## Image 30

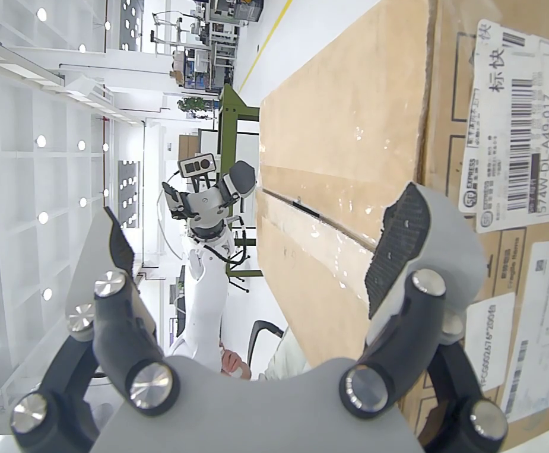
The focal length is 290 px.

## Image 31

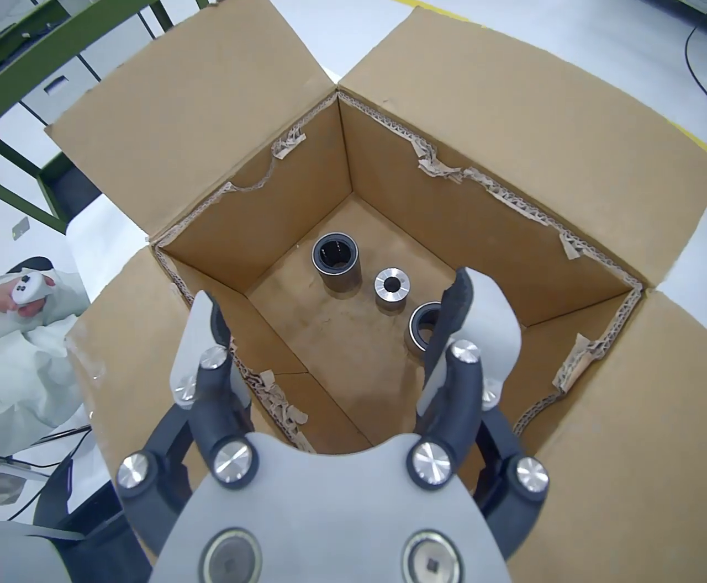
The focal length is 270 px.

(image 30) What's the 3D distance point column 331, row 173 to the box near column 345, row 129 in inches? 1.2
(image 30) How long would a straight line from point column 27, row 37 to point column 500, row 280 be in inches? 244.3
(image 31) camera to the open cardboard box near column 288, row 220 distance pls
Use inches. 12.9
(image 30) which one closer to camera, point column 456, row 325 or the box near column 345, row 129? point column 456, row 325
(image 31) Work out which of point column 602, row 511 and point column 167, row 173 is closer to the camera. point column 602, row 511
